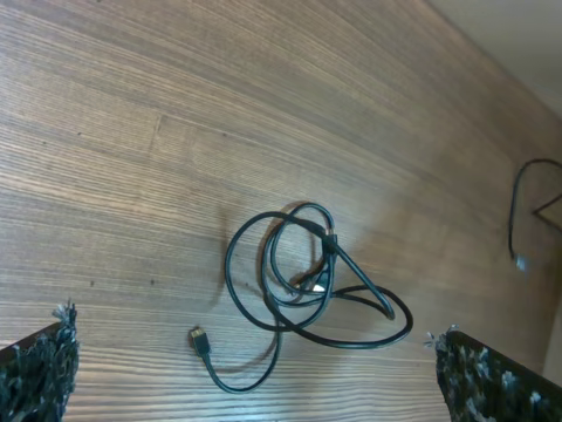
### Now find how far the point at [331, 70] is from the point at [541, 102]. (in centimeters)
Roughly 52.3 centimeters.

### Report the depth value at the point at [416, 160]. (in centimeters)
Roughly 55.6 centimeters.

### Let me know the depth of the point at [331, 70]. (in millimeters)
Roughly 455 millimeters.

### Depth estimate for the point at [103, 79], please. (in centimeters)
Roughly 31.8 centimeters.

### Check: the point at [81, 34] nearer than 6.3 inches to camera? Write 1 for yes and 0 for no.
0

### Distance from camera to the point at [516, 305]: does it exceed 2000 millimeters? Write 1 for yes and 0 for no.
0

